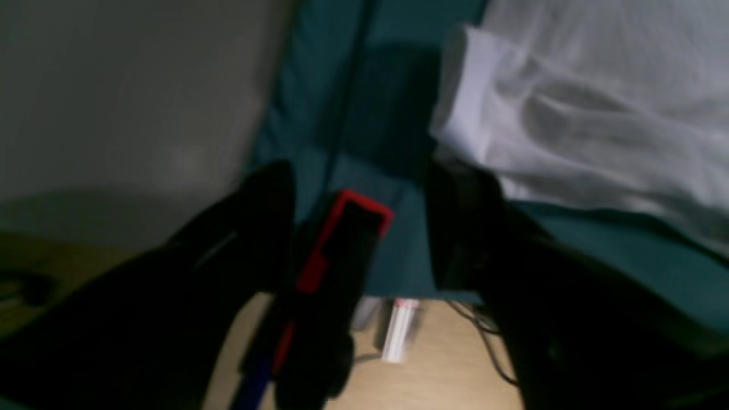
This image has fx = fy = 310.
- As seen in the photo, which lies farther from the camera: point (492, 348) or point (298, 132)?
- Point (492, 348) is the more distant one.
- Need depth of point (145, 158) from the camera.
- Approximately 0.135 metres.
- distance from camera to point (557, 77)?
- It's about 0.165 metres away.
